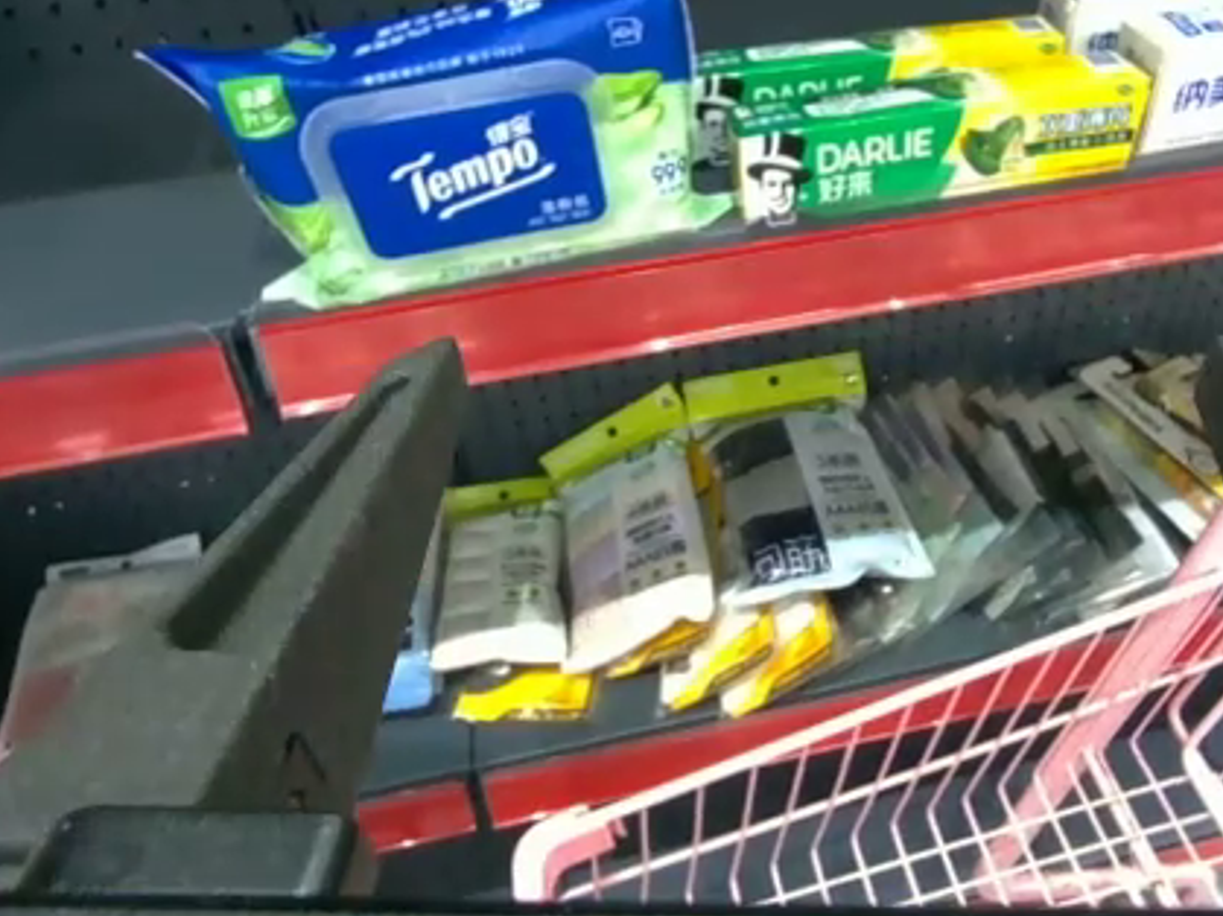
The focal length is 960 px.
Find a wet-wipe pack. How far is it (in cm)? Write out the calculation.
Location: (459, 138)
Edges: (248, 175), (689, 89)
Size in pixels = √((689 - 248)² + (175 - 89)²) = 449 px
Actual size ≈ 17.3 cm
Depth = focal length · actual size / size in pixels = 960 · 17.3 / 449 = 37.0 cm
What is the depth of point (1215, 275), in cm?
89.7
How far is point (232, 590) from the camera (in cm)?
8.8
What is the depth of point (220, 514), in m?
0.797
